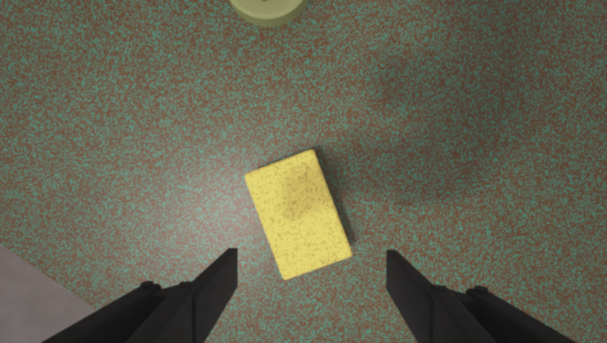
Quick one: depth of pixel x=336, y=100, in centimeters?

30.0 centimeters.

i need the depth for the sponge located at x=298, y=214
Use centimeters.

27.2 centimeters.

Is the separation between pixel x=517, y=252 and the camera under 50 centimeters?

Yep.

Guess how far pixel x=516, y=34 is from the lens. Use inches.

11.5 inches.

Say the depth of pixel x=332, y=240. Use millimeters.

272 millimeters.

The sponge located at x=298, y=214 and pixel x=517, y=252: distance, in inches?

9.3 inches.

